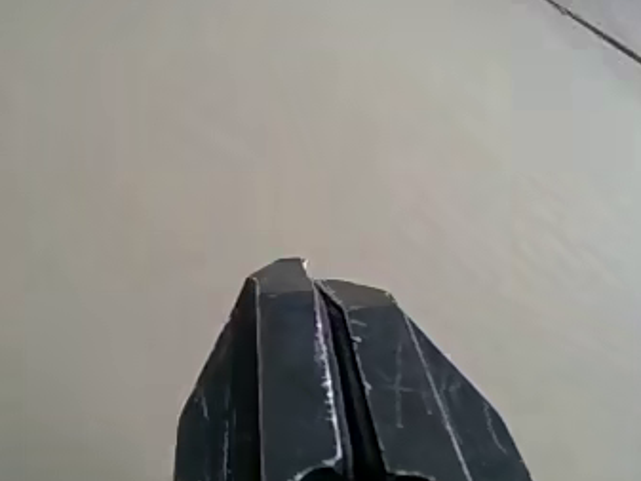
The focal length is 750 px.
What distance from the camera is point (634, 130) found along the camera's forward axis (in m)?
0.198

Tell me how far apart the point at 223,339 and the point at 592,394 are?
11.1 centimetres

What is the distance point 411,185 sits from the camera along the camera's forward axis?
18.6cm

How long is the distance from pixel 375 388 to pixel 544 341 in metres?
0.107

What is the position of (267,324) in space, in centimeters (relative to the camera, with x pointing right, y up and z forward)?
(-0.5, -0.8, 7.5)

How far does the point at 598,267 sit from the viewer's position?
0.583ft

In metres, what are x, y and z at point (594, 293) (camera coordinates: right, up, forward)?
(0.062, -0.012, 0.174)

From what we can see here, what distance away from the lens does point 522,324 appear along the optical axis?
16.9 cm

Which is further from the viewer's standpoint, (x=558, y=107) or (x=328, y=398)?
(x=558, y=107)

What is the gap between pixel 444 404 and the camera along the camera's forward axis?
0.069m

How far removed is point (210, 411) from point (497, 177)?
0.442 ft

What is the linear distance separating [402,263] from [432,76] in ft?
0.191

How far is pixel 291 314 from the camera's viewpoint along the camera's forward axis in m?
0.076

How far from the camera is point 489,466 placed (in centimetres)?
6.4

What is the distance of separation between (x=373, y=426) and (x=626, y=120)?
161 mm

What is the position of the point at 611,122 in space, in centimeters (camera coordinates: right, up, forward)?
(7.4, 3.0, 19.9)

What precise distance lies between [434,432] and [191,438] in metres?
0.022

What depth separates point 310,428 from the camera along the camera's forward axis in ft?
0.209

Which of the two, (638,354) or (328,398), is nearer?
(328,398)

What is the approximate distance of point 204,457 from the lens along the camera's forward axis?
0.065m
